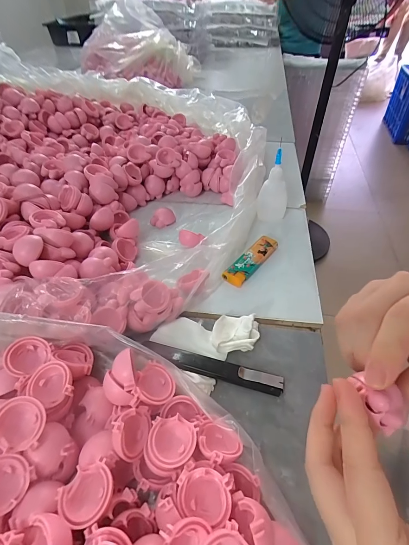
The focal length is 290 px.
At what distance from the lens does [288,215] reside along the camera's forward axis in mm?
388

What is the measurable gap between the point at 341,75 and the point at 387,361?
1.596 meters

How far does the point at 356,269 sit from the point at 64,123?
169.0 cm

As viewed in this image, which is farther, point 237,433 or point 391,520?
point 237,433

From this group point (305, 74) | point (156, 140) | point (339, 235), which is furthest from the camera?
point (339, 235)

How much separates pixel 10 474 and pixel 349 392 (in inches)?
7.76

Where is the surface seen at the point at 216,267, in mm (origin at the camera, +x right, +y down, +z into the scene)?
(13, -5, 301)

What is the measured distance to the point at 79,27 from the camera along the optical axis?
144.3 centimetres

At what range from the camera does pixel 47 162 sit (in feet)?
1.268

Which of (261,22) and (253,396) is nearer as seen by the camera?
(253,396)

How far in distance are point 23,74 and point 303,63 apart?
1.360 m

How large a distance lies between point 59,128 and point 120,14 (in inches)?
22.02

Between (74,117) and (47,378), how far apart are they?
1.567 ft

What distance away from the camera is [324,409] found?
175mm

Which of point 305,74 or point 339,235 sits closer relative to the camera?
point 305,74

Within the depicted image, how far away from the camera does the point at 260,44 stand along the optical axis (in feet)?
4.305

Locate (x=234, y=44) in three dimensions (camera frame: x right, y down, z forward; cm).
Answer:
(13.5, -101.3, 129.9)

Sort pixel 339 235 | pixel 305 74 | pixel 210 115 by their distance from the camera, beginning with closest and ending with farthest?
pixel 210 115
pixel 305 74
pixel 339 235

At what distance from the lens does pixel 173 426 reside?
0.633ft

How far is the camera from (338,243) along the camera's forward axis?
5.617 feet

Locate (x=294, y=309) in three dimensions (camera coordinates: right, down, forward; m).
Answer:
(0.088, 0.036, 0.287)

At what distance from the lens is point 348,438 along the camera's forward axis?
0.146 metres

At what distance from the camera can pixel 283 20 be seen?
4.751 feet
